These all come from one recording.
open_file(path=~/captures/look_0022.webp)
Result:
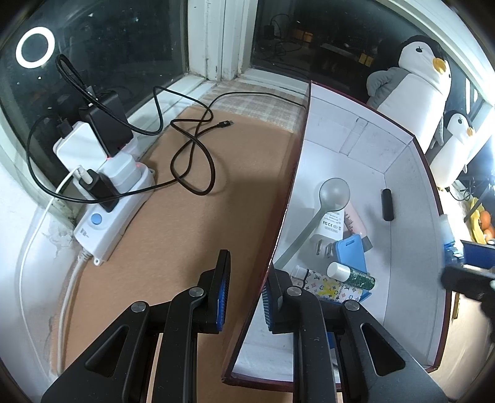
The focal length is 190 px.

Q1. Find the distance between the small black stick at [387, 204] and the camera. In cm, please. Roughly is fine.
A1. 23 cm.

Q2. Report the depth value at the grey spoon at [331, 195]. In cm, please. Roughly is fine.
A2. 19 cm.

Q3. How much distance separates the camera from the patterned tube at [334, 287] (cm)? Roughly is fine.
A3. 16 cm.

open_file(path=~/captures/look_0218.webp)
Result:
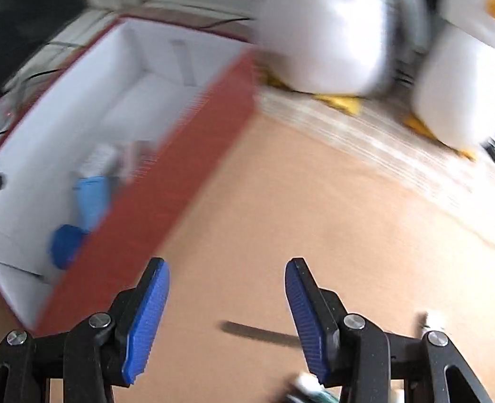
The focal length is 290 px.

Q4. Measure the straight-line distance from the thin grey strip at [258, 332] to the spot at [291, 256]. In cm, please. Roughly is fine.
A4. 7 cm.

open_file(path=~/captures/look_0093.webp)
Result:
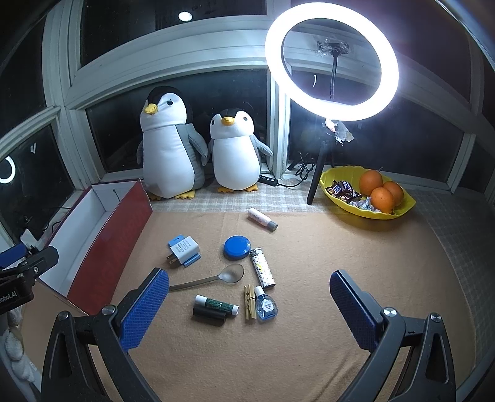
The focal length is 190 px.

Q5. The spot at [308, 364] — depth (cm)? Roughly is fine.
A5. 20 cm.

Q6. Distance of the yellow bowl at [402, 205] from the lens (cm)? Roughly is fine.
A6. 40 cm.

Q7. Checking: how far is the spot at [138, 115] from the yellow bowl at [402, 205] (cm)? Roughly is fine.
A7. 82 cm.

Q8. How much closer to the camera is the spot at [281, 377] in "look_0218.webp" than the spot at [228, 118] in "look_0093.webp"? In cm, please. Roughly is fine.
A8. 16 cm.

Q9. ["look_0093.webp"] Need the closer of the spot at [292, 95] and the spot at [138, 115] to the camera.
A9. The spot at [292, 95].

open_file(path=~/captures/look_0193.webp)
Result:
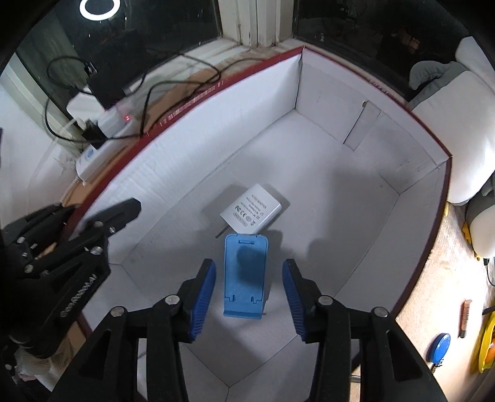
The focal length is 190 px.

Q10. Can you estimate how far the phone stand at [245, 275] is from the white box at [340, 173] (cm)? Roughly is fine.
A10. 15 cm.

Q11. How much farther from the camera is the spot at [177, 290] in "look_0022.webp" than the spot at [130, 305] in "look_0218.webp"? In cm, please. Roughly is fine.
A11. 8 cm.

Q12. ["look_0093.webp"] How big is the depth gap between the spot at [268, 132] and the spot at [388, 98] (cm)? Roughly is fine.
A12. 26 cm.

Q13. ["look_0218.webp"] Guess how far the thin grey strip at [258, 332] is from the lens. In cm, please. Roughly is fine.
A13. 24 cm.

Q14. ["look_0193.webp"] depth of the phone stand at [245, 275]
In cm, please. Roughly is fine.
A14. 15 cm.

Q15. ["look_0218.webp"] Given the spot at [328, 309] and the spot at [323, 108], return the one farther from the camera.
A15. The spot at [323, 108].

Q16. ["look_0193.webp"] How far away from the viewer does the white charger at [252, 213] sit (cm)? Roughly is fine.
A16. 16 cm.

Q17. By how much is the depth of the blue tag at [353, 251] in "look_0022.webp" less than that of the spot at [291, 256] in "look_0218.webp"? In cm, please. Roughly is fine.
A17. 9 cm.

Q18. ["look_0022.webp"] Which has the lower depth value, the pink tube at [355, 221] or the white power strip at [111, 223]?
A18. The white power strip.

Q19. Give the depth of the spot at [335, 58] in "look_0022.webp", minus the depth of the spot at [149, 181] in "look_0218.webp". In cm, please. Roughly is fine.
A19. 9 cm.

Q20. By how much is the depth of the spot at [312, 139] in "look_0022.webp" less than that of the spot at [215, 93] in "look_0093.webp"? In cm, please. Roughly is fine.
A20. 15 cm.

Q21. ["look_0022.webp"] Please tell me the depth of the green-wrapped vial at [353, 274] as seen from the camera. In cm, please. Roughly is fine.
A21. 15 cm.

